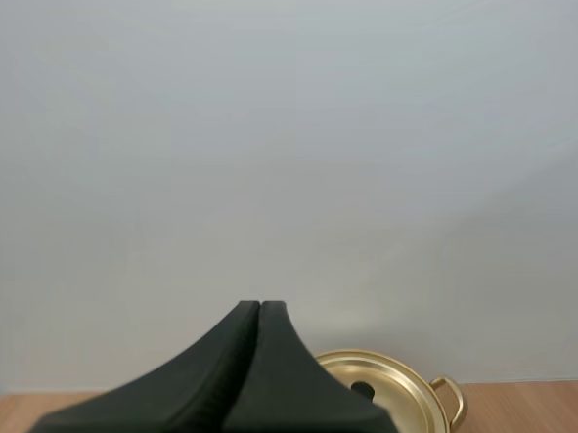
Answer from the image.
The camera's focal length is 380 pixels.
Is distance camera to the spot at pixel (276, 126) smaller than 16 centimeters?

Nope

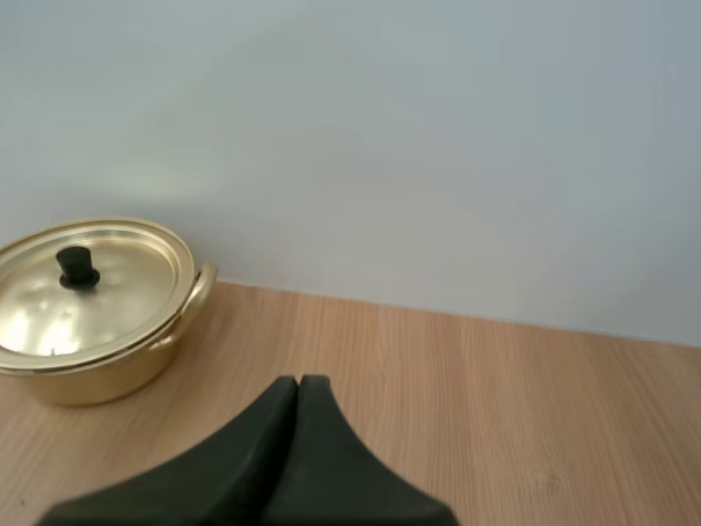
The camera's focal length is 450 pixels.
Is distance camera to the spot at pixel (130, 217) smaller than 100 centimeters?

Yep

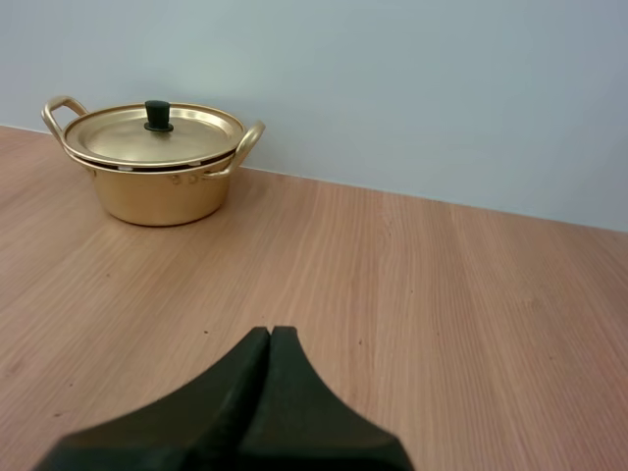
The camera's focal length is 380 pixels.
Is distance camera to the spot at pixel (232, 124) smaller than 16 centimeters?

Nope

